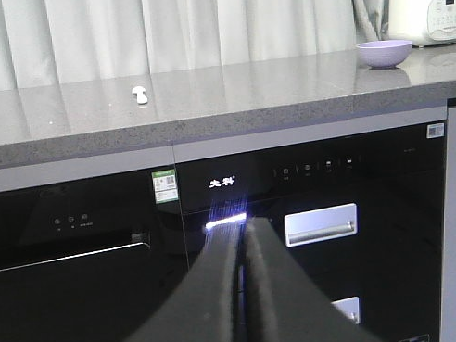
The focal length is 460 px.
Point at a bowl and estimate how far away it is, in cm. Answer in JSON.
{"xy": [379, 53], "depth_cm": 111.7}
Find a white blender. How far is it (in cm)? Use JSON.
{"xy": [428, 4], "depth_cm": 136.2}
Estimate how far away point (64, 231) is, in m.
0.879
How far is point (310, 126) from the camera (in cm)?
93.1
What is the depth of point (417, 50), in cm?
138.9
